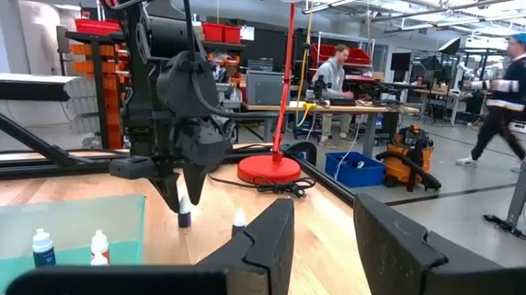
Input: Which way would a fan aimed from the small bottle at x=43, y=253 at the white cap at x=240, y=215 push the air, right or left as seen by the camera?
Output: right
Input: If the small bottle at x=43, y=253 tows the white cap at x=240, y=215 behind it, which way is the pair heading in the image, right or left?
Output: left
